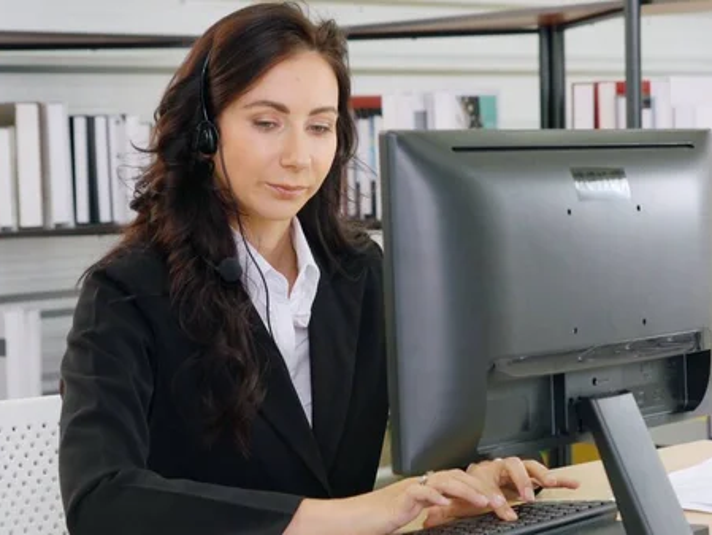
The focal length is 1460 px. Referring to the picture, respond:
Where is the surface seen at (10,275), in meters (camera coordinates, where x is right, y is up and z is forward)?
(-0.98, -0.02, 4.16)

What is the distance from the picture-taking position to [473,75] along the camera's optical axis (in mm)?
5148

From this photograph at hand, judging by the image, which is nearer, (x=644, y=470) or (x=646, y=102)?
(x=644, y=470)

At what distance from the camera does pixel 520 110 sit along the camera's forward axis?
5.29 m

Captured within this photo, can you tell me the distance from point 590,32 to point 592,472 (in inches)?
147

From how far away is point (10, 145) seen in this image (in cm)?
352

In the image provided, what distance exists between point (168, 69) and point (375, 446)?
2701mm

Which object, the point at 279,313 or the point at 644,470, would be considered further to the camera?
the point at 279,313

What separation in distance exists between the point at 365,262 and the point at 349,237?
0.06m

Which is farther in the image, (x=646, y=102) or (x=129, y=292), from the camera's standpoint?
(x=646, y=102)

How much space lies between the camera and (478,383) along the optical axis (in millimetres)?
1361

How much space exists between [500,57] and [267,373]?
142 inches

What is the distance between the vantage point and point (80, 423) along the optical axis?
64.1 inches

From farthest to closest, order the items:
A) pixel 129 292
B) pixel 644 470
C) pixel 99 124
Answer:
pixel 99 124, pixel 129 292, pixel 644 470

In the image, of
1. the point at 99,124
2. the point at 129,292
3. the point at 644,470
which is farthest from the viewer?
the point at 99,124

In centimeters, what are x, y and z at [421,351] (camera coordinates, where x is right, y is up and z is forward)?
(6, -8, 133)

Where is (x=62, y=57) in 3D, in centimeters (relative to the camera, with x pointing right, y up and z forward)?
(-84, 60, 418)

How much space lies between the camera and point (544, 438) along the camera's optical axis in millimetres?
1440

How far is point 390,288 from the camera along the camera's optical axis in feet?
4.34

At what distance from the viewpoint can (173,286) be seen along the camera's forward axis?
1.79m

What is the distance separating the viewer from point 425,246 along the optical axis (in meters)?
1.33

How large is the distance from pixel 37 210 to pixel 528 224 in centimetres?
240

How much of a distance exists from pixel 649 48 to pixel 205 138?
168 inches
